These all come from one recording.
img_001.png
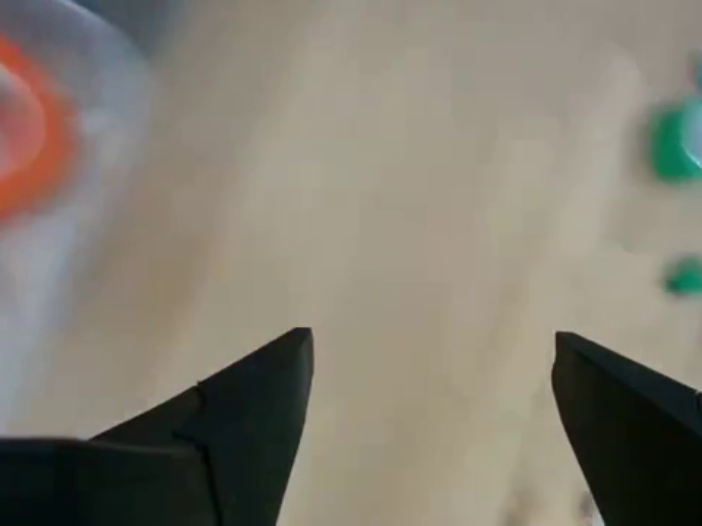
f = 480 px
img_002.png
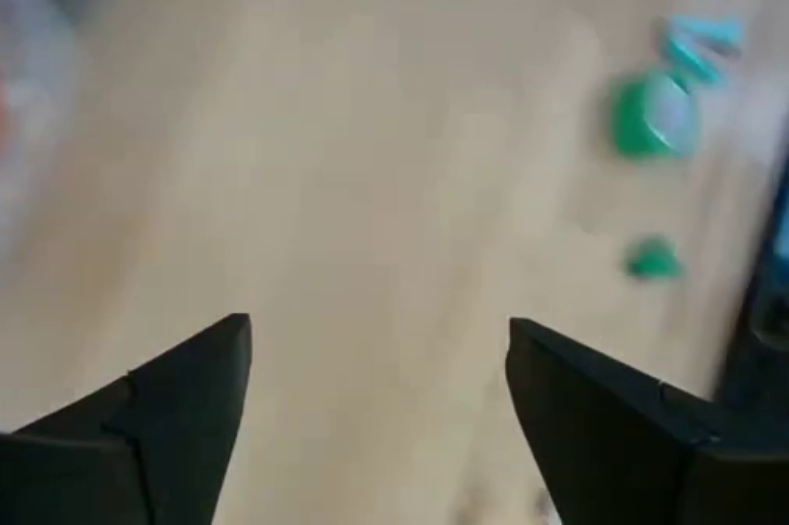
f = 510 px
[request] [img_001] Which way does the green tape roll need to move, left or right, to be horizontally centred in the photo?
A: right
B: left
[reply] B
